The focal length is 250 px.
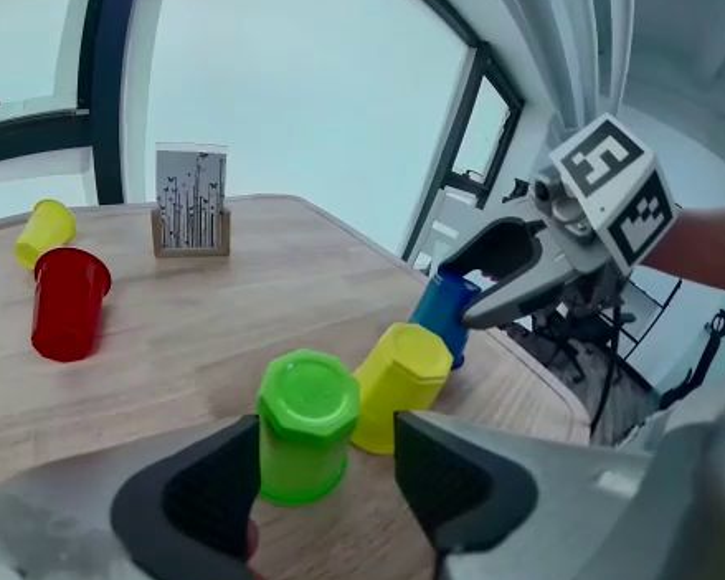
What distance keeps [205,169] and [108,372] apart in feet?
0.847

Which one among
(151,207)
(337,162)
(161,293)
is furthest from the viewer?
(337,162)

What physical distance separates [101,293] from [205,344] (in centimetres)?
11.2

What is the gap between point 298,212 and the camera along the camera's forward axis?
1.777 feet

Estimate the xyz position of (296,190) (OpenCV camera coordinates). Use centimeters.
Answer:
(-27.3, -42.6, 99.2)

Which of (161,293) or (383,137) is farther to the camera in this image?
(383,137)

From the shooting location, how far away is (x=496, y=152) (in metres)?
1.885

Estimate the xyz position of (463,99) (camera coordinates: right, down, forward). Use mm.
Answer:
(637, -1116, 1256)

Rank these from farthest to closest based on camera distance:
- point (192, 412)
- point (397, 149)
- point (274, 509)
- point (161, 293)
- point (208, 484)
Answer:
point (397, 149) > point (161, 293) > point (192, 412) > point (274, 509) > point (208, 484)

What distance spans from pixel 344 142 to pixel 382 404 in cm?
112.4

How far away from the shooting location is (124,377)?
13.2cm

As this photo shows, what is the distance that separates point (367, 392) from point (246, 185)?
929 mm

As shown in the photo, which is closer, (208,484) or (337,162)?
(208,484)

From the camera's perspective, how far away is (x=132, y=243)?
26.2 centimetres

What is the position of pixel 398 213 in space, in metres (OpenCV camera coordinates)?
(0.238, -0.482, 1.565)

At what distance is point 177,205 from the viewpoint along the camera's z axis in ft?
0.834

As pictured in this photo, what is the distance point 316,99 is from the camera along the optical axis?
0.808m

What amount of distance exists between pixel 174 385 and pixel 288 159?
0.955 m

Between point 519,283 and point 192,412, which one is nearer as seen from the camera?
point 192,412

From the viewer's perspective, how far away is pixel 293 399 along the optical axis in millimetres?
99

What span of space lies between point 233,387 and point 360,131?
3.850ft

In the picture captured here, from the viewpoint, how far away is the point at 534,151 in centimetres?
171.3

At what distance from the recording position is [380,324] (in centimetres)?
29.0
